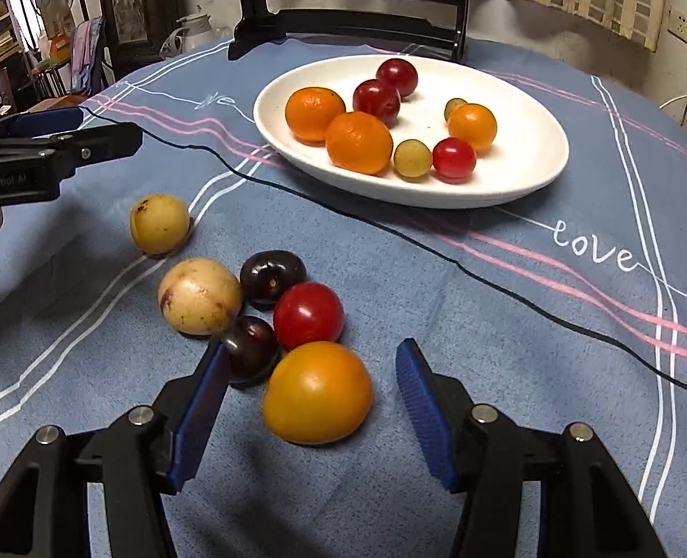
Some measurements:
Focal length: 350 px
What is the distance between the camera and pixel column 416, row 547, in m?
Around 0.101 metres.
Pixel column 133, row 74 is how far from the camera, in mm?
I'd say 399 millimetres.
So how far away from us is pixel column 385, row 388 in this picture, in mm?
Somewhere near 142 millimetres.
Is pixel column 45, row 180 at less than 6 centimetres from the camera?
No.
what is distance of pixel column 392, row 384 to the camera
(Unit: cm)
It's roughly 14.3 centimetres from the lens.
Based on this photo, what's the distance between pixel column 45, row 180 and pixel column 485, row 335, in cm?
Just about 20.2 centimetres.
